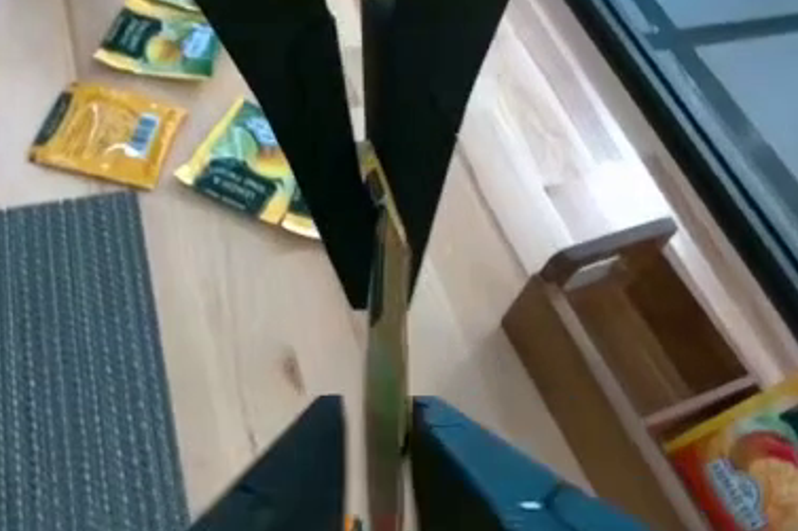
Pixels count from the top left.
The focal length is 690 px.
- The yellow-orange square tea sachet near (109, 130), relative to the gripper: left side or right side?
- Left
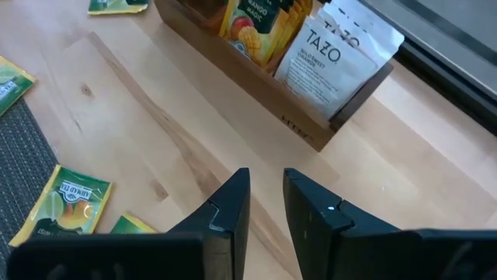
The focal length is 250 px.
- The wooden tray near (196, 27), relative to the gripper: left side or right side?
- Left
